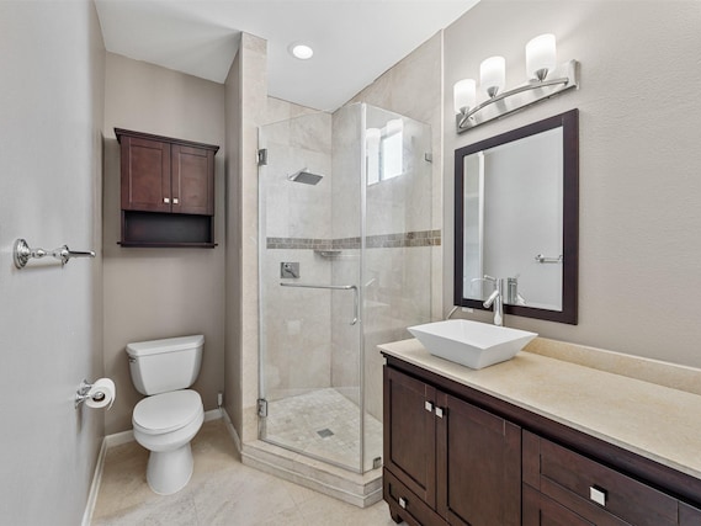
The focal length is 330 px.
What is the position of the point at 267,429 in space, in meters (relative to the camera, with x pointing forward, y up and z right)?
(2.22, -1.12, -0.56)

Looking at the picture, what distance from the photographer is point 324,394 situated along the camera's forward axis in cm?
270

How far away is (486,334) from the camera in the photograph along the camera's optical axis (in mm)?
1645

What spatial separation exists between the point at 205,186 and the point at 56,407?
5.43 ft

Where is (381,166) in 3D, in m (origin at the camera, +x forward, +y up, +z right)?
(2.14, 0.62, 0.20)

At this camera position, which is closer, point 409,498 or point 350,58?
point 409,498

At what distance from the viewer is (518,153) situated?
1.68 m

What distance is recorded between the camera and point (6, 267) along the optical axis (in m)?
0.75

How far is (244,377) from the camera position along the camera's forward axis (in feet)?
6.97

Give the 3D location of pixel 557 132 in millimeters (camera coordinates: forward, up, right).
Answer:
(1518, 589, 932)

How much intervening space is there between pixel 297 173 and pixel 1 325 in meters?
1.98

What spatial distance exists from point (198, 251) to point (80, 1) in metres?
1.52

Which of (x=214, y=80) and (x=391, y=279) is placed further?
(x=214, y=80)

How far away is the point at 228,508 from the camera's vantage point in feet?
5.62

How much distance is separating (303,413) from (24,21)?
245 cm

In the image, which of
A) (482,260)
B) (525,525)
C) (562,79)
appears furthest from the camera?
(482,260)

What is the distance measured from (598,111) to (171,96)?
265 cm

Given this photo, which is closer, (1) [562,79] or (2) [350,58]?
(1) [562,79]

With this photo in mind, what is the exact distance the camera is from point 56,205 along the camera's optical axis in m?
1.14

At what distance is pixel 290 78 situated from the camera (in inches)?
102

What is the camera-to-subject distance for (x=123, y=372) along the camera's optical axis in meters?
2.27

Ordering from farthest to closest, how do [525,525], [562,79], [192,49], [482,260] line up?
1. [192,49]
2. [482,260]
3. [562,79]
4. [525,525]

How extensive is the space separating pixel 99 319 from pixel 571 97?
111 inches
